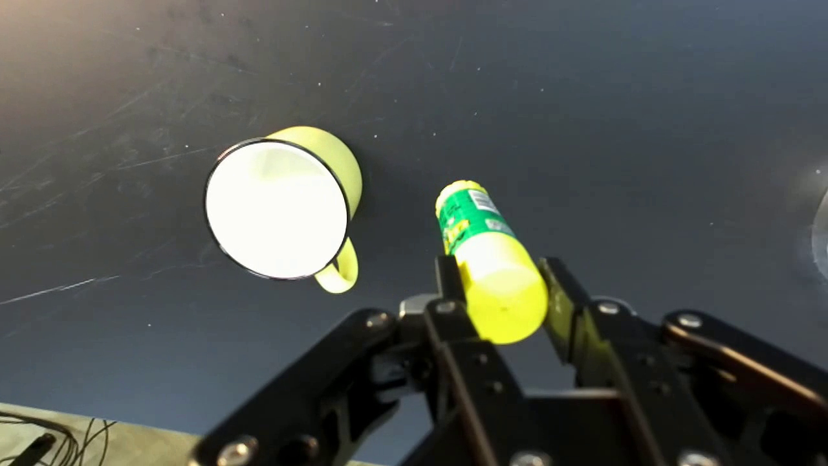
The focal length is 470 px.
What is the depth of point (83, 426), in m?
1.530
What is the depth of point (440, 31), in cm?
34.1
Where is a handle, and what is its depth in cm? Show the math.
Location: (337, 279)
Edges: (326, 289), (355, 255)
Apparent span = √((355 − 326)² + (289 − 255)²) = 45 px
Physical span ≈ 3.9 cm
Depth = focal length × physical span / apparent span = 470 × 3.9 / 45 = 40.7 cm
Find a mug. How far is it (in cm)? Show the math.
Location: (283, 189)
Edges: (204, 204), (355, 211)
Apparent span = √((355 − 204)² + (211 − 204)²) = 151 px
Physical span ≈ 9.7 cm
Depth = focal length × physical span / apparent span = 470 × 9.7 / 151 = 30.2 cm
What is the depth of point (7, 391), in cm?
49.0
